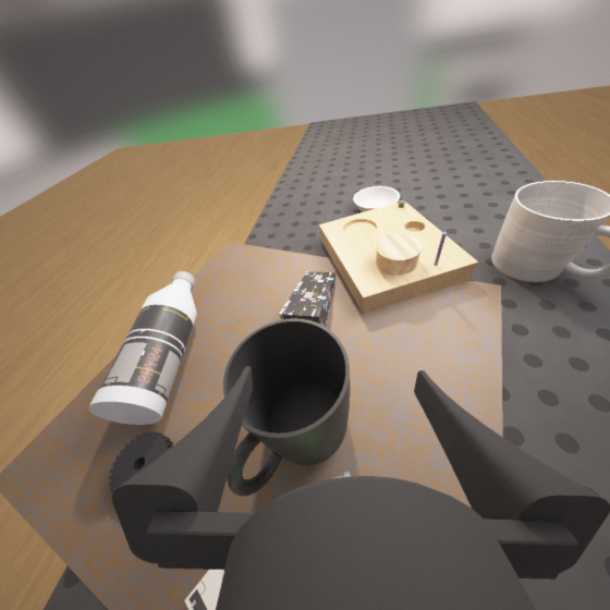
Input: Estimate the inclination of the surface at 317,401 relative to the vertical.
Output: Roughly 90 degrees.
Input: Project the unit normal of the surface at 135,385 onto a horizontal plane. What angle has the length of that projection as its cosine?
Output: Roughly 53 degrees.
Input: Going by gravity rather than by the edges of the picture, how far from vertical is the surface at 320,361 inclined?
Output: Roughly 3 degrees.
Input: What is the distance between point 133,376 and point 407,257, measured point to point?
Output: Roughly 13 inches.
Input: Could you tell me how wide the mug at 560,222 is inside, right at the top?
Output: Roughly 3 inches.
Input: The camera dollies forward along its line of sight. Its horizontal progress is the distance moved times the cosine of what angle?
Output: Roughly 47 degrees.
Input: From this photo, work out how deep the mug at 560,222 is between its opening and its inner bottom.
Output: Roughly 3 inches.
